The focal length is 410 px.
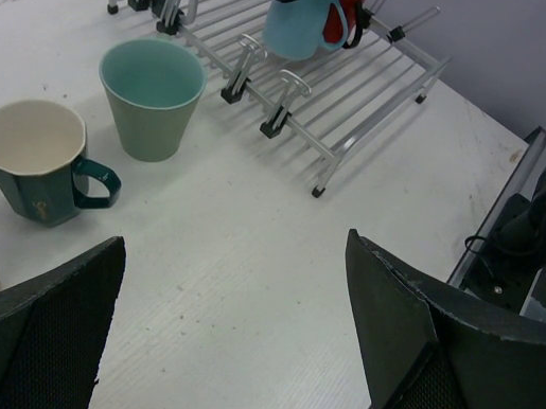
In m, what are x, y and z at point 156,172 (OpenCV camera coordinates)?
(-0.137, -0.038, 0.479)

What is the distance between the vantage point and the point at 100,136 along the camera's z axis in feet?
1.58

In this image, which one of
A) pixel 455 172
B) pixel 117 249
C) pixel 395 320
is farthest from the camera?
pixel 455 172

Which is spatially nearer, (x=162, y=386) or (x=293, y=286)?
(x=162, y=386)

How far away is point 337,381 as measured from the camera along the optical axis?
1.351 ft

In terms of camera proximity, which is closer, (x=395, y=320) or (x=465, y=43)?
(x=395, y=320)

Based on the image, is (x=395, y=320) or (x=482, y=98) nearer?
(x=395, y=320)

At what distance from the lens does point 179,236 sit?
17.50 inches

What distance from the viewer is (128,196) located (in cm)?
45.3

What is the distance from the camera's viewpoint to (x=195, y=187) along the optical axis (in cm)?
48.3

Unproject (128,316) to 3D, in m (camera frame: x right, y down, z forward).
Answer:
(-0.137, 0.106, 0.388)

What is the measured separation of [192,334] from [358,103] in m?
0.43

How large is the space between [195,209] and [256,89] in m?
0.16

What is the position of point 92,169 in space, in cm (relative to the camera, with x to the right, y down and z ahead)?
(-15.4, -3.0, 34.5)

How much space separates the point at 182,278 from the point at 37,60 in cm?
35.0

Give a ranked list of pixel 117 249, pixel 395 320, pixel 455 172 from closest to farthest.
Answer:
pixel 395 320
pixel 117 249
pixel 455 172

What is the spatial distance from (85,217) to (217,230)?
14.1 cm

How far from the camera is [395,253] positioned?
51.5 centimetres

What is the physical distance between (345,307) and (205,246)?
0.17 m

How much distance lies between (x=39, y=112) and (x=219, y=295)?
24.1 cm

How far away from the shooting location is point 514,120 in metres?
0.76

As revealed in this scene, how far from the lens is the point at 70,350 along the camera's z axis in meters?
0.10

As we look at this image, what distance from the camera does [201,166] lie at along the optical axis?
501mm
